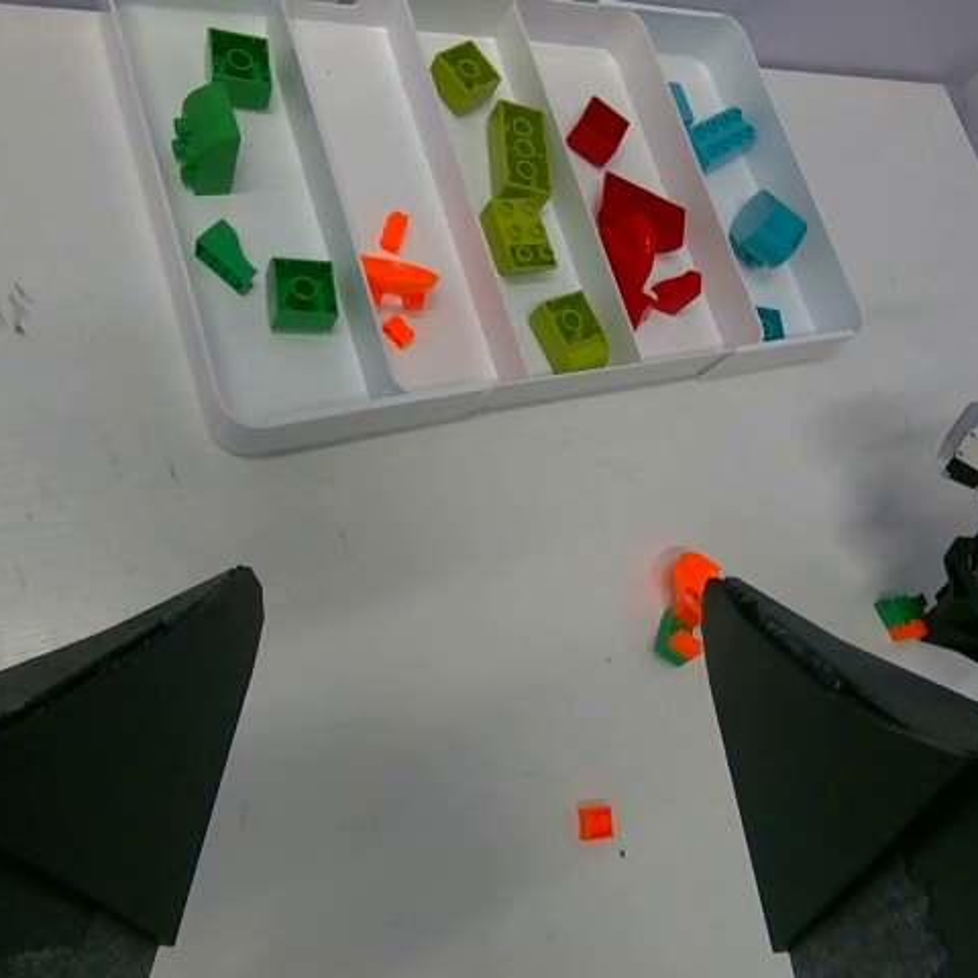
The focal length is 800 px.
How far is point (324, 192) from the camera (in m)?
0.432
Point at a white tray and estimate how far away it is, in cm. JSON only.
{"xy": [357, 141], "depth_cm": 47.0}
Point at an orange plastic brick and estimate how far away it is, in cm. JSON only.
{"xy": [398, 223], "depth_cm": 46.0}
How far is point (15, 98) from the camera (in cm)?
39.4
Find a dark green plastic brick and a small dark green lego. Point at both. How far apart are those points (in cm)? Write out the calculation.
Dark green plastic brick: pixel (302, 294), depth ~ 42.0 cm
Small dark green lego: pixel (235, 56), depth ~ 43.2 cm
Offset across the image ~ 14.1 cm
Depth offset = 43.2 - 42.0 = 1.2 cm
Distance = sqrt(offset across the image**2 + depth offset**2) = sqrt(14.1**2 + 1.2**2) = 14.2 cm
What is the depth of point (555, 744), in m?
0.422
